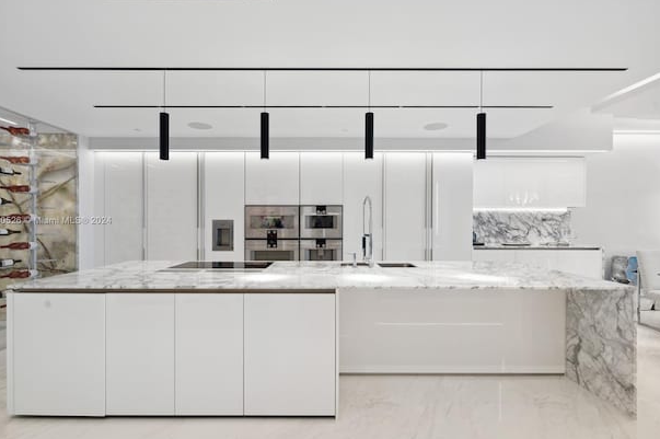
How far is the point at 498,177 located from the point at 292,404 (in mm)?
4494

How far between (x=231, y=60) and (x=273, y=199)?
8.84 feet

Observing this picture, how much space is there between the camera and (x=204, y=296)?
2.44 metres

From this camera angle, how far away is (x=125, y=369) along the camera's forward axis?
95.3 inches

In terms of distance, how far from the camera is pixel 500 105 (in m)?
3.87

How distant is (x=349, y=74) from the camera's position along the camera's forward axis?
10.1 ft

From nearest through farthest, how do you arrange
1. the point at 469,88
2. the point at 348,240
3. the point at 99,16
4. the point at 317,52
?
the point at 99,16
the point at 317,52
the point at 469,88
the point at 348,240

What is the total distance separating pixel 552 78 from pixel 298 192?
3.15m

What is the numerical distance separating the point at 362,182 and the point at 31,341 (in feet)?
12.9

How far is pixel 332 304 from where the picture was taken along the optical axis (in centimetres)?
244

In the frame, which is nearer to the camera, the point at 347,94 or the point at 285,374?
the point at 285,374

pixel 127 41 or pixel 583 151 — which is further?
pixel 583 151

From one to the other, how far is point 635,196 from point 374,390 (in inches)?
220

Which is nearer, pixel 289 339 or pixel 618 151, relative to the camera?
pixel 289 339

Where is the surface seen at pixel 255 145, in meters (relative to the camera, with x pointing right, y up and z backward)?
(-0.96, 0.96, -5.25)

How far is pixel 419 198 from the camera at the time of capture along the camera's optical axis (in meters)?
5.44

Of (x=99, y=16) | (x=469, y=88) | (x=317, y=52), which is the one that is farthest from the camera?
(x=469, y=88)

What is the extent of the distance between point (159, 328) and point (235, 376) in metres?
0.54

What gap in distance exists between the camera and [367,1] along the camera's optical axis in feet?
6.91

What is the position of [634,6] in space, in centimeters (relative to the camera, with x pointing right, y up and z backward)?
(158, 111, -217)

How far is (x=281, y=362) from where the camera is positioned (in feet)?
8.05

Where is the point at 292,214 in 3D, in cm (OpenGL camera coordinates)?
(-49, 7, -537)

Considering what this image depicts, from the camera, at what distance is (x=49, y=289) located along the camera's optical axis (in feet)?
7.80
